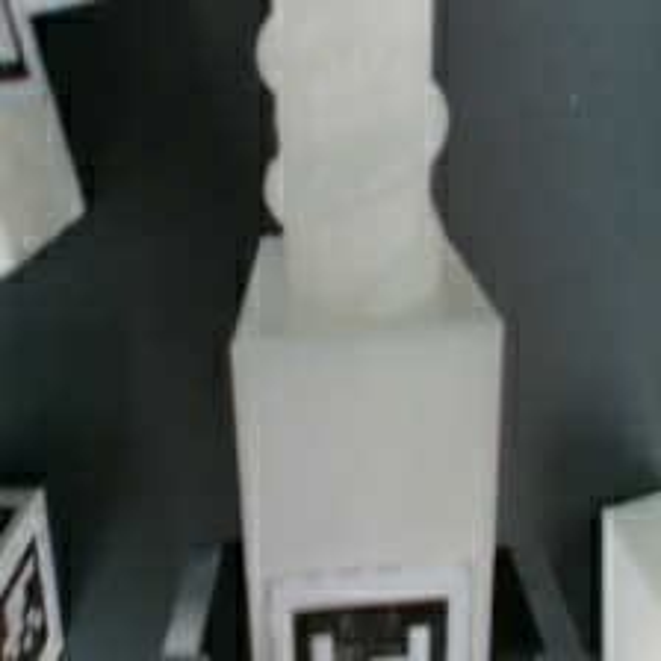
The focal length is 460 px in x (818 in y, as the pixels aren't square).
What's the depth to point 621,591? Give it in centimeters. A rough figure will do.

I'd estimate 14 cm.

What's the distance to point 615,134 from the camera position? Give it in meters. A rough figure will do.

0.12 m, roughly.

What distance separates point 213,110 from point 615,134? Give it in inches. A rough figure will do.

Just about 4 in.

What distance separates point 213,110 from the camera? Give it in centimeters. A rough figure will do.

Maybe 11 cm.

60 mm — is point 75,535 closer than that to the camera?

no

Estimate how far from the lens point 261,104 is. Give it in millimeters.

Depth: 115 mm.

